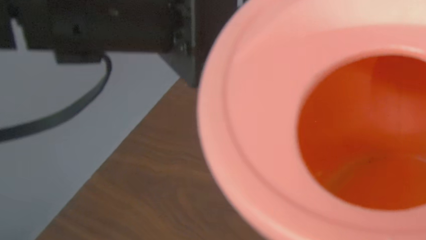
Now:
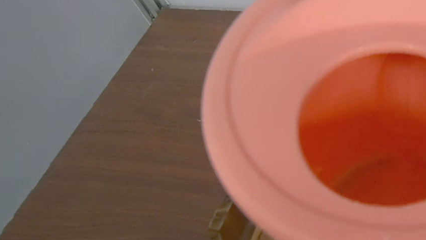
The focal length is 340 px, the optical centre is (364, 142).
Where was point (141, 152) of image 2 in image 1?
hidden
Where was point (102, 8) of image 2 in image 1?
out of view
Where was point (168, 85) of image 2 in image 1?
out of view
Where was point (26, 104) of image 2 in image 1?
out of view
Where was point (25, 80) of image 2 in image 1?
out of view
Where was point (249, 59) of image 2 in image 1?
moved
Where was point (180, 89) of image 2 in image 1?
out of view
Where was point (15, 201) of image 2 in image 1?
hidden
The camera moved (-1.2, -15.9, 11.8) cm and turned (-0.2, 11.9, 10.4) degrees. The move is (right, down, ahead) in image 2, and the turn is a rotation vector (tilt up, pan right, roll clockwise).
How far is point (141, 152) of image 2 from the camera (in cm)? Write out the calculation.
Match in image 1: hidden, so can't triangulate
Depth by eye: about 42.9 cm
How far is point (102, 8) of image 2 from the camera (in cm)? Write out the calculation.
Match in image 1: out of view, so can't triangulate
Depth by eye: about 51.9 cm
